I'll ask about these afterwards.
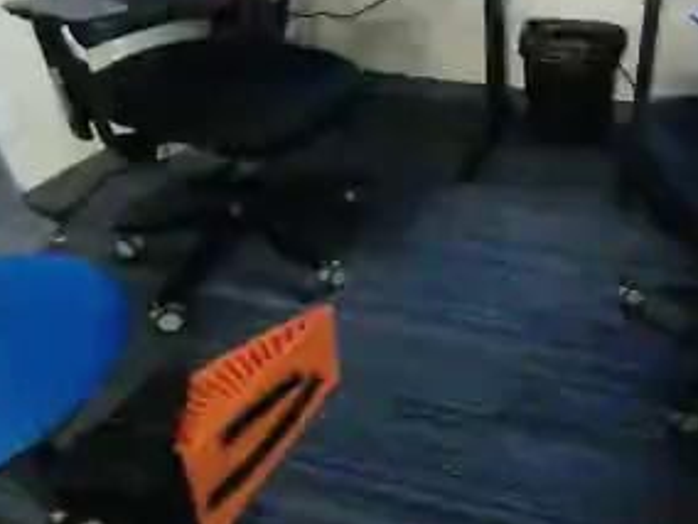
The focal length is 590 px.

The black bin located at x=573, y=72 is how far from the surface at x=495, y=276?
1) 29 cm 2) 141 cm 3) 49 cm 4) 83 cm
4

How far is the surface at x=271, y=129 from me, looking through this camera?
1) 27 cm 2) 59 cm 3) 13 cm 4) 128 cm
4

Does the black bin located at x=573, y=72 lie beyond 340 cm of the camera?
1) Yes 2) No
2

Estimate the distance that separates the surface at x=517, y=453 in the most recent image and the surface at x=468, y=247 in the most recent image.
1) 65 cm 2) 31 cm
1

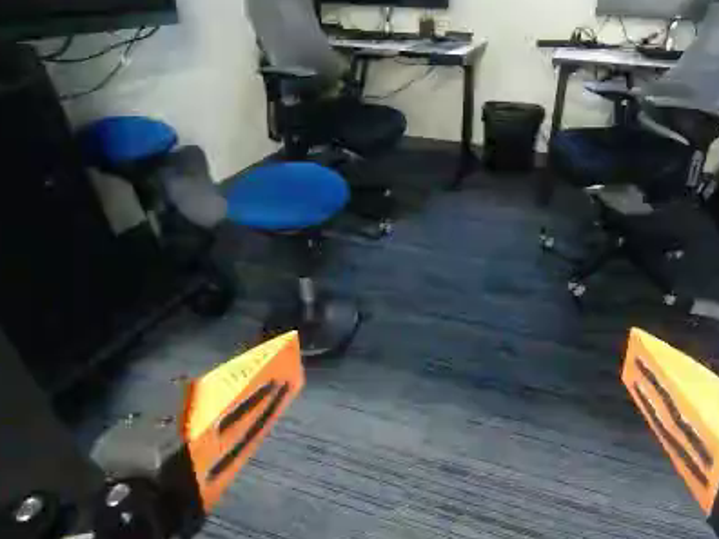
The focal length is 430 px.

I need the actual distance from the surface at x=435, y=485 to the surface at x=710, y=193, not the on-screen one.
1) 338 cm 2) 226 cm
2

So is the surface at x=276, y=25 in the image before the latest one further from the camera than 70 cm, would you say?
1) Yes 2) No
1

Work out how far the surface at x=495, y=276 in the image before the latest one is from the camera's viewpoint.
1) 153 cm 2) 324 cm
1

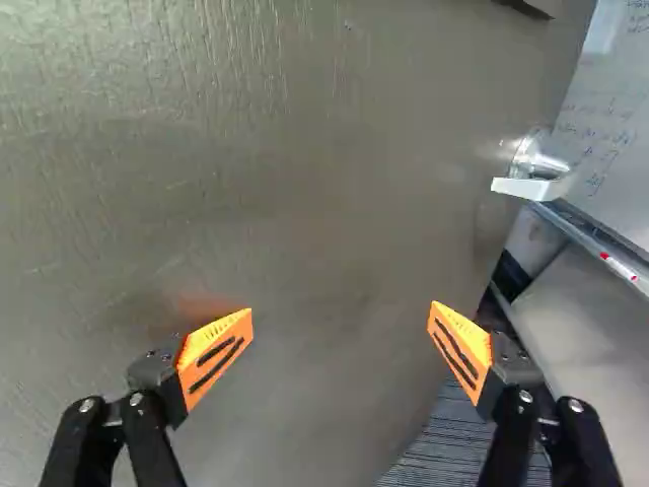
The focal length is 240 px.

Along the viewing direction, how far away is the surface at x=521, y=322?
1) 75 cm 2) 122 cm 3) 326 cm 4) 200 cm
2

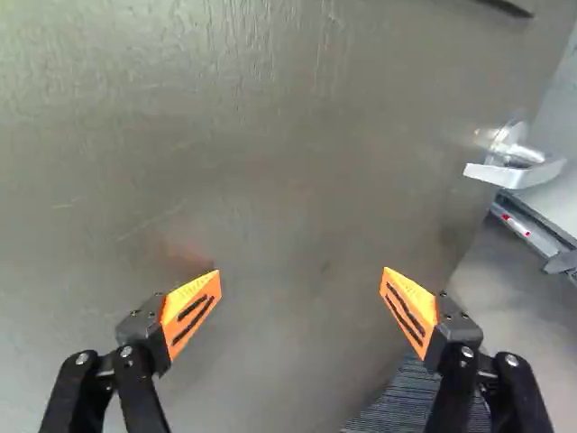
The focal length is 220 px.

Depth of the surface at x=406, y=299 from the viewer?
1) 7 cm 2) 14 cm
2

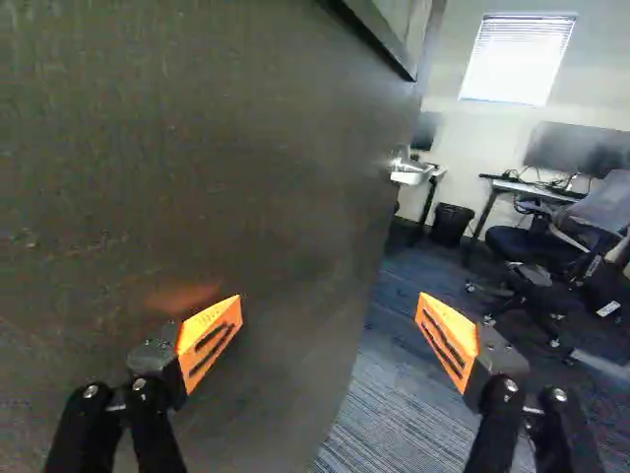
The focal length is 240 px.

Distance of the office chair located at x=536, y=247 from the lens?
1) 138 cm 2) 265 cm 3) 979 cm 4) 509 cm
1

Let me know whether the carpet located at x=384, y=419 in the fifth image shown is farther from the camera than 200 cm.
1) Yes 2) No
2

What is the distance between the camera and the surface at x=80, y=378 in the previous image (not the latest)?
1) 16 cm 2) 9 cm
2

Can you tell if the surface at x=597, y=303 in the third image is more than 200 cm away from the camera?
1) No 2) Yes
1

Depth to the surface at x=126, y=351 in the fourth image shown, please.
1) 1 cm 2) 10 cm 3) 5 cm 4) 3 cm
2

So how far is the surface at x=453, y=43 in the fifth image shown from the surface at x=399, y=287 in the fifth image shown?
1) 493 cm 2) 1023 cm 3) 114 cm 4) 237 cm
4

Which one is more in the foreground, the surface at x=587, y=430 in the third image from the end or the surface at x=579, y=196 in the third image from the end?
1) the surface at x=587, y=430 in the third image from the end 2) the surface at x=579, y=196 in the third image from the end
1

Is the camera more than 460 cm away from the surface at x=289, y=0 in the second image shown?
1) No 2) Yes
1

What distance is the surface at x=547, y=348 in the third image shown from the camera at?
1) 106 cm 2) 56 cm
1

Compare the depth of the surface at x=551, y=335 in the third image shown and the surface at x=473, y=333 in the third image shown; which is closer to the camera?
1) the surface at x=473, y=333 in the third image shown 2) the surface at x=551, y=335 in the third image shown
1

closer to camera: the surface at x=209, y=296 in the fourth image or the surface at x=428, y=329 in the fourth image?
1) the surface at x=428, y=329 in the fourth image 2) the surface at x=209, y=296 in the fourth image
1

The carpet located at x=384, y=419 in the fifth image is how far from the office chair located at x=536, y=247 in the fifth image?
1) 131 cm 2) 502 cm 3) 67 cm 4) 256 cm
1

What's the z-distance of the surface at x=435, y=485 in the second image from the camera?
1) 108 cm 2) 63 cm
1

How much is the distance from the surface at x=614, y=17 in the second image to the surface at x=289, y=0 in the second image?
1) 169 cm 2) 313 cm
1

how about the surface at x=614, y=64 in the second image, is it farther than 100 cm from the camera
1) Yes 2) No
1

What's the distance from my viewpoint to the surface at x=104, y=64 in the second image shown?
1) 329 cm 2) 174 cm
2

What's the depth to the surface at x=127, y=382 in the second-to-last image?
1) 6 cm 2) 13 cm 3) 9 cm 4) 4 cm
3

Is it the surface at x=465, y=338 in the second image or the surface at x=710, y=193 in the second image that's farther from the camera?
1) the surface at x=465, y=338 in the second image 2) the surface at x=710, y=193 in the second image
2

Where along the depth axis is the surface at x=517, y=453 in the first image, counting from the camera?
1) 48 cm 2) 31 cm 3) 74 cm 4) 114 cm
4

